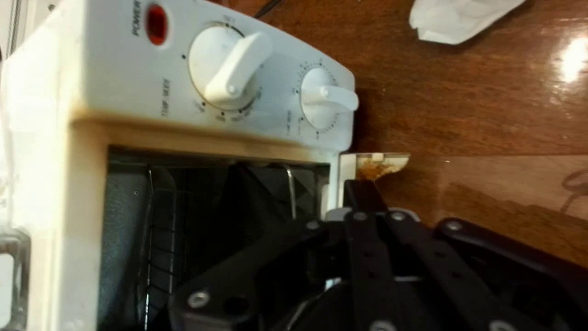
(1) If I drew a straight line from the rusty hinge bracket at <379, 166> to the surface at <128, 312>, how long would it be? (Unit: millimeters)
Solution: 318 mm
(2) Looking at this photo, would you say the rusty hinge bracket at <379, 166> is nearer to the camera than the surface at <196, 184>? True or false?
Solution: True
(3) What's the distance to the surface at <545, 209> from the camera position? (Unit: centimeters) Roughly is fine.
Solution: 19 cm
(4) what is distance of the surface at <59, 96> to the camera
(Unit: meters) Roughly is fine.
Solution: 0.12 m
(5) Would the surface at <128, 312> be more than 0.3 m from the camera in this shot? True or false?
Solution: True
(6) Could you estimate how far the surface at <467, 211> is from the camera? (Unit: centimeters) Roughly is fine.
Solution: 22 cm
